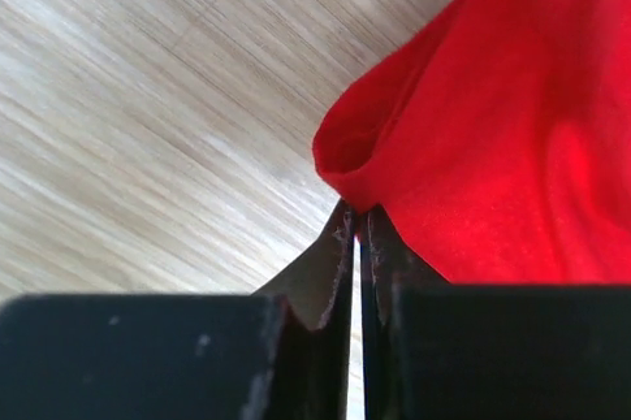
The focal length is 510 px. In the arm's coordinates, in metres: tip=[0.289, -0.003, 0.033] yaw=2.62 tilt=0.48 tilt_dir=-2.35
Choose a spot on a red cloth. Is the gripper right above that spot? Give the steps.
Red cloth: at (580, 128)
Going straight down, the gripper lands at: (357, 199)
Gap right in the picture ≈ 0.073 m
Gap up in the picture ≈ 0.017 m
Picture right, in the arm's axes = (cos(yaw), sin(yaw)) = (cos(2.62), sin(2.62)) = (-0.867, 0.498)
Picture up, in the arm's axes = (-sin(yaw), cos(yaw)) = (-0.498, -0.867)
Move = gap right * picture right + gap up * picture up = 0.073 * (-0.867, 0.498) + 0.017 * (-0.498, -0.867) = (-0.072, 0.022) m
Goal = tip + move = (0.289, -0.003) + (-0.072, 0.022) = (0.217, 0.019) m
Length of the move = sqrt((-0.072)^2 + 0.022^2) = 0.075 m
Lined up (within 0.02 m)? 0.075 >= 0.02, so no
